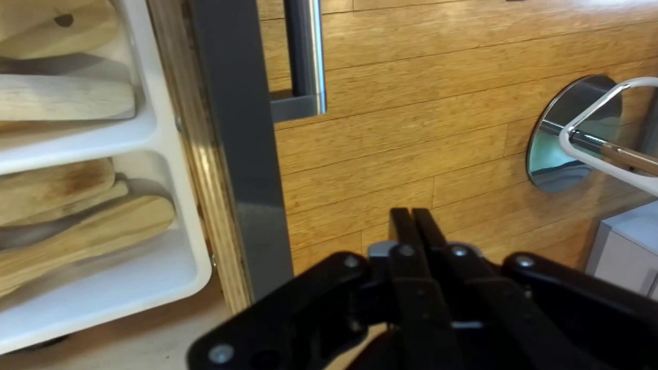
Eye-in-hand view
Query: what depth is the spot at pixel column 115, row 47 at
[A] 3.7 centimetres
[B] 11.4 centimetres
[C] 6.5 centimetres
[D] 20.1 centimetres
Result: [D] 20.1 centimetres
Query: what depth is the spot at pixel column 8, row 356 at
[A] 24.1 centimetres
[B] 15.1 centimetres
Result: [A] 24.1 centimetres
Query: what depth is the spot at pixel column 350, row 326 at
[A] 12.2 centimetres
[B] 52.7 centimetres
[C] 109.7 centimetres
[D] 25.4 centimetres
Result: [A] 12.2 centimetres
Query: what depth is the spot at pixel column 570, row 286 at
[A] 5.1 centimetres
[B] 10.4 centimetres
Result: [B] 10.4 centimetres
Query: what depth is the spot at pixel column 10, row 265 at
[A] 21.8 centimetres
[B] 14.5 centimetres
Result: [A] 21.8 centimetres
